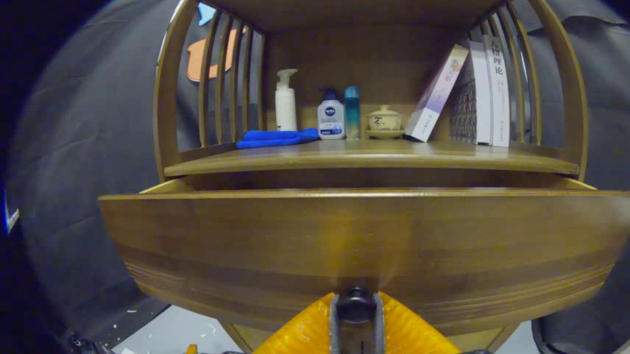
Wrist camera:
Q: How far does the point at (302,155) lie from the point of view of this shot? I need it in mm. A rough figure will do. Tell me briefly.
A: Depth: 251mm.
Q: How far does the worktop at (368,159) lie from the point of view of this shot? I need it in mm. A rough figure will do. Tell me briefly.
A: Depth: 217mm.
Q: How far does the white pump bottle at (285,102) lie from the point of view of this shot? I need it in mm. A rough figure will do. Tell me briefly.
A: Depth: 506mm.
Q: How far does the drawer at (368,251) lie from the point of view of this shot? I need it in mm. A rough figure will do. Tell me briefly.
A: Depth: 116mm.
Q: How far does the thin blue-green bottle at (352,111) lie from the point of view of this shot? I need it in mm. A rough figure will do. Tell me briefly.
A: Depth: 508mm.
